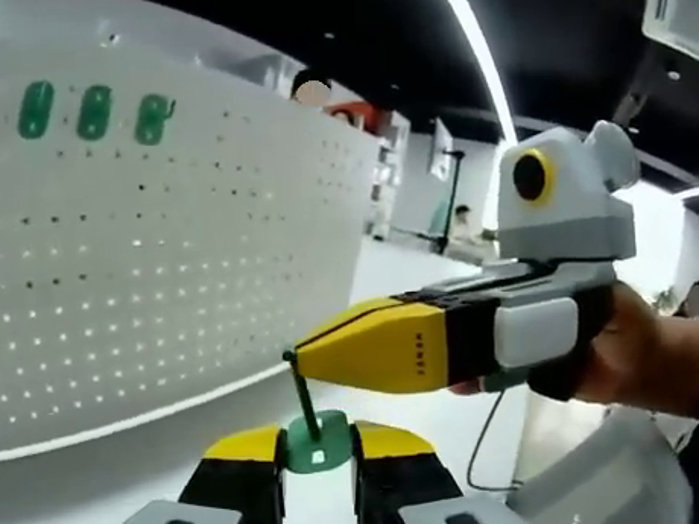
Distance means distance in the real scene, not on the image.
The distance from pixel [455, 464] to pixel [272, 263] is 339 mm.
The z-distance from the camera to pixel [514, 67] is 2914 mm.
The distance from the camera to pixel [421, 374] is 91 mm.
Looking through the camera, pixel [96, 274] is about 209 mm away.
The distance between the camera and pixel [96, 129] comes out to 177 mm.
Pixel [455, 464] is more remote from the camera than pixel [143, 105] by 120 mm.
The estimated depth of pixel [272, 263] from the camera is 388 mm.
The distance from pixel [96, 274] to pixel [96, 129] is 121 mm.
